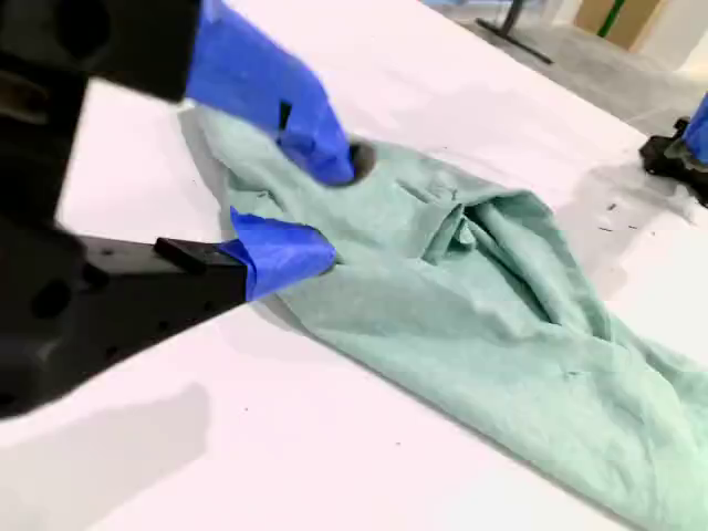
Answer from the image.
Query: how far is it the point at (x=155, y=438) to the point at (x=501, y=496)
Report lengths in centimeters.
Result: 10.6 cm
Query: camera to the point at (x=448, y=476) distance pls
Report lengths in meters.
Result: 0.153 m
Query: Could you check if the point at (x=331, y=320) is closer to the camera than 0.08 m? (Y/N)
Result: N
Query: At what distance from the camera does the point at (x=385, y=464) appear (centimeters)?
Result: 15.0 cm
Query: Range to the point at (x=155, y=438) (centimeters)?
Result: 13.6 cm
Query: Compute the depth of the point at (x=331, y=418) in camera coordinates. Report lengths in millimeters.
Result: 155 mm
